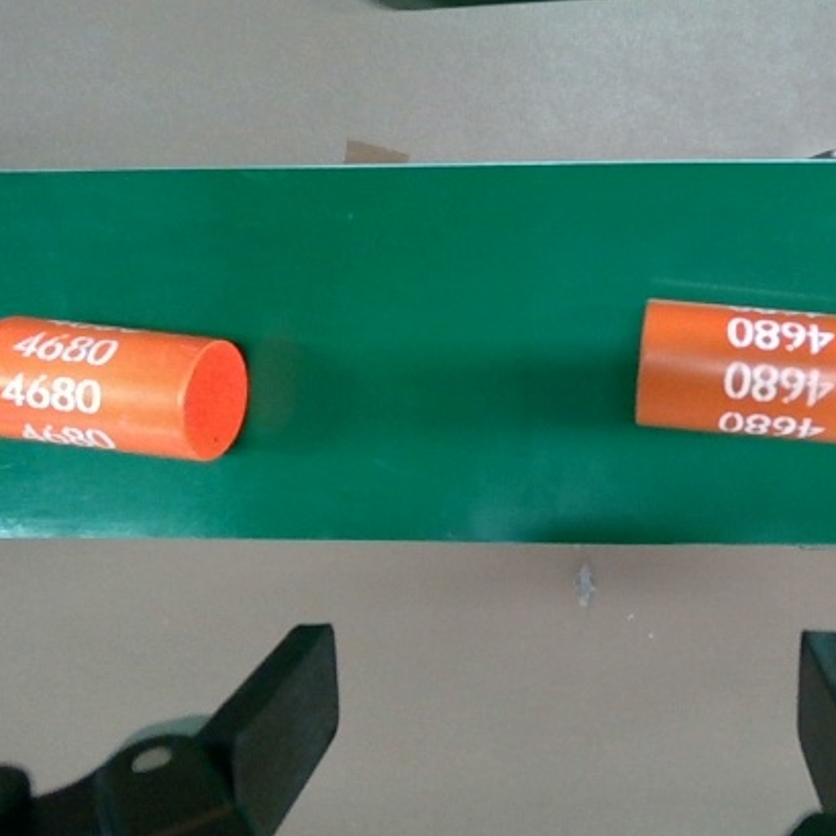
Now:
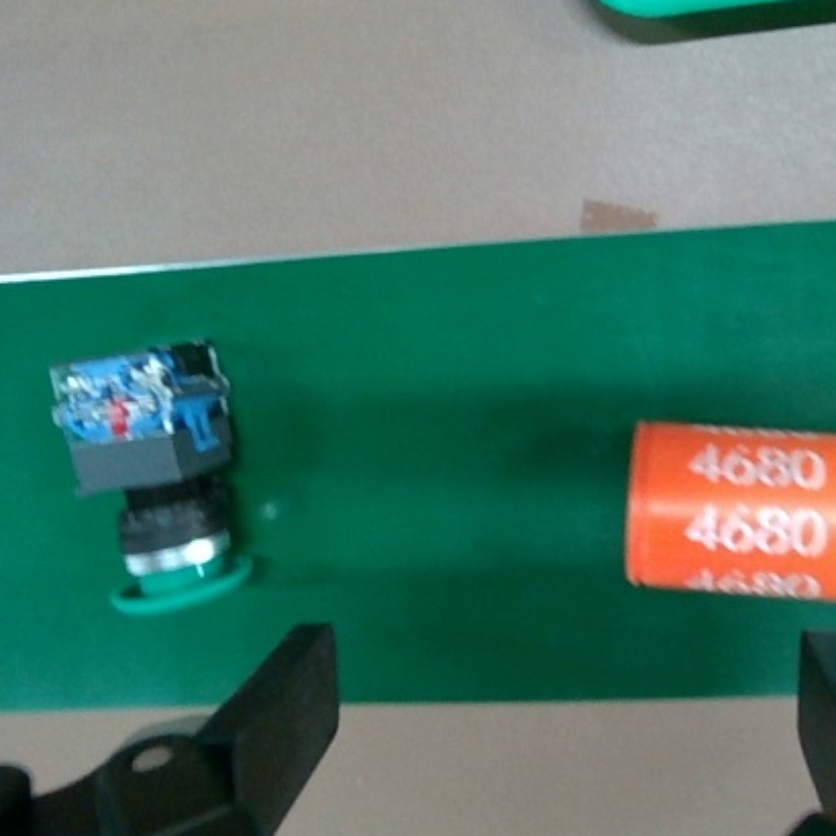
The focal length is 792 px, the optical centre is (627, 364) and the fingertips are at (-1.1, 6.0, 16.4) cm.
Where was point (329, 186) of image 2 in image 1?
[130, 113]
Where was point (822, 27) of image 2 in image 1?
[542, 4]
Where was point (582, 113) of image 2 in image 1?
[344, 64]
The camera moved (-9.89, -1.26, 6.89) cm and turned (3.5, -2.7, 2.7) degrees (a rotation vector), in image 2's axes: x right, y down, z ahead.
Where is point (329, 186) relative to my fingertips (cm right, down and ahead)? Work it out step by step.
In image 1: (130, 113)
Lens distortion: small
Without the rotation = (130, 113) rotated by (-3.5, 2.7, -2.7) degrees = (178, 193)
Shift in x = 178 - 329 = -151 px
Pixels from centre = 178 - 627 = -449 px
Depth = (focal length × move right - pixels from centre × move ahead) / shift = (792 × (-9.89) - (-449) × 6.89) / (-151) = (-7832.88 - (-3093.61)) / (-151) = -4739.27 / (-151) = 31.4 cm
Right of the camera = (x - centre x) × depth / focal length = (329 - 627) × 31.4 / 792 = -11.8 cm
Down from the camera = (y - centre y) × depth / focal length = (186 - 364) × 31.4 / 792 = -7.1 cm
From the fingertips = (right, down, depth) - fingertips = (-11.8, -7.1, 31.4) - (-1.1, 6.0, 16.4) = (-10.7, -13.1, 15.0) cm
Would the fingertips close on that exact spot? no
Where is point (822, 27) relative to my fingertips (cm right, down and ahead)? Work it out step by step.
In image 1: (542, 4)
Lens distortion: small
Without the rotation = (542, 4) rotated by (-3.5, 2.7, -2.7) degrees = (566, 66)
Shift in x = 566 - 822 = -256 px
Pixels from centre = 566 - 627 = -61 px
Depth = (focal length × move right - pixels from centre × move ahead) / shift = (792 × (-9.89) - (-61) × 6.89) / (-256) = (-7832.88 - (-420.29)) / (-256) = -7412.59 / (-256) = 29.0 cm
Right of the camera = (x - centre x) × depth / focal length = (822 - 627) × 29.0 / 792 = 7.1 cm
Down from the camera = (y - centre y) × depth / focal length = (27 - 364) × 29.0 / 792 = -12.3 cm
From the fingertips = (right, down, depth) - fingertips = (7.1, -12.3, 29.0) - (-1.1, 6.0, 16.4) = (8.2, -18.3, 12.6) cm
Would the fingertips close on that exact spot? no
